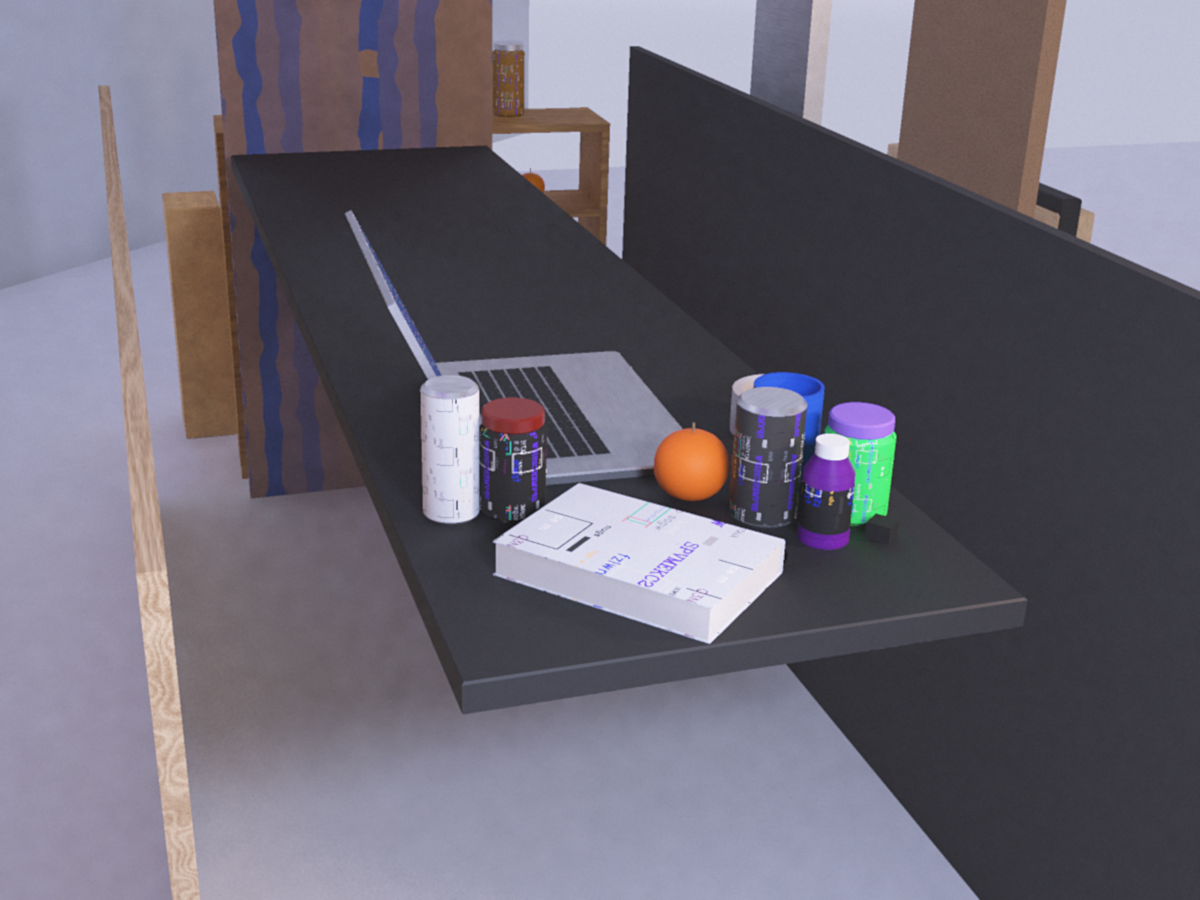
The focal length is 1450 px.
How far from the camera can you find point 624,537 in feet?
4.212

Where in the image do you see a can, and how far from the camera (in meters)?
(450, 449), 1.334 meters

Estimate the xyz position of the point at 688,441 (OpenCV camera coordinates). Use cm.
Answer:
(8.5, -0.8, 140.3)

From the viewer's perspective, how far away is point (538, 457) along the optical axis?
1.357 m

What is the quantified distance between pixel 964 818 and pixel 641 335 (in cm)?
80.7

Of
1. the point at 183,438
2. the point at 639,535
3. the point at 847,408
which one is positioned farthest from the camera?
the point at 183,438

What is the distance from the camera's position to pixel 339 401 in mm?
1650

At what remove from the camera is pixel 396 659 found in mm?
2514

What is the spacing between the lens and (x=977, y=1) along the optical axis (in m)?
2.946

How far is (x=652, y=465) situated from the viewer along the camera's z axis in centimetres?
148.1

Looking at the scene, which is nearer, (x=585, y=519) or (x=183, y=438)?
(x=585, y=519)

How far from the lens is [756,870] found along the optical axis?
2036 mm

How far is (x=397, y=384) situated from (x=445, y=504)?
0.380 m

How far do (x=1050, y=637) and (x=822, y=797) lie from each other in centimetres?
55.7

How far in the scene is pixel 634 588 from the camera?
1.209 m

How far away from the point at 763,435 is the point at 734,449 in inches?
1.72

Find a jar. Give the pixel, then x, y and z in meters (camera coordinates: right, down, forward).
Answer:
(867, 454), at (0.250, 0.004, 1.357)

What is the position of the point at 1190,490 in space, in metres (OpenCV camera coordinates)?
(0.613, 0.042, 1.508)
